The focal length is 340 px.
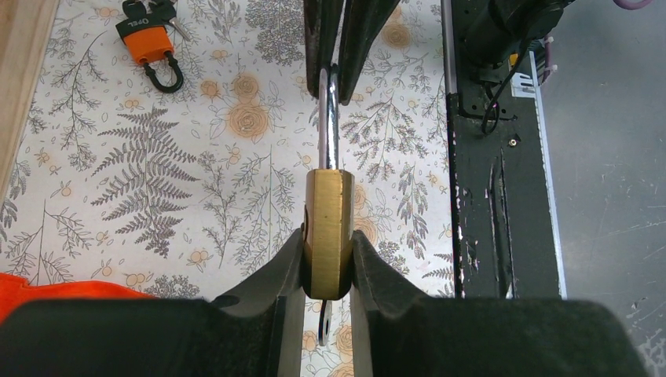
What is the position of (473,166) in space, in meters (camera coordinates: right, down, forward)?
(0.164, -0.030, 0.400)

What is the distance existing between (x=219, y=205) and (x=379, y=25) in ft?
0.88

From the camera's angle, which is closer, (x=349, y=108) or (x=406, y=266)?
(x=406, y=266)

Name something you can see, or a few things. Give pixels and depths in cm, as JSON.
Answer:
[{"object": "key", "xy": [180, 29], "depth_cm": 38.1}, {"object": "brass padlock", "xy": [327, 211], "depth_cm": 10.3}]

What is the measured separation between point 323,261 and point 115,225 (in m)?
0.30

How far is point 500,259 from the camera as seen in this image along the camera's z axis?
0.38 metres

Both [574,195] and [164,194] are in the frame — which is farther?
[574,195]

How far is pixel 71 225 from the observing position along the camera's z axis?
1.037ft

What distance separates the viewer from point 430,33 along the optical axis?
0.44 metres

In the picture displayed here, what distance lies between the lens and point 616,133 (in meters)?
0.45

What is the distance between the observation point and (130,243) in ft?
1.05

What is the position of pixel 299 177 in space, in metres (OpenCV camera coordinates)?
(-0.038, -0.016, 0.364)

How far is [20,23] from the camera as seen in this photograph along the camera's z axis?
0.32 metres

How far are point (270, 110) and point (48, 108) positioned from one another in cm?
22.2

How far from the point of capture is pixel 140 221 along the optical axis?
1.073 feet

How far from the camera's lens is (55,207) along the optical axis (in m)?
0.32

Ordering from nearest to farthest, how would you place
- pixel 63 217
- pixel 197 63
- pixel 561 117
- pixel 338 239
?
pixel 338 239 < pixel 63 217 < pixel 197 63 < pixel 561 117

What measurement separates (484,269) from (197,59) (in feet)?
1.30
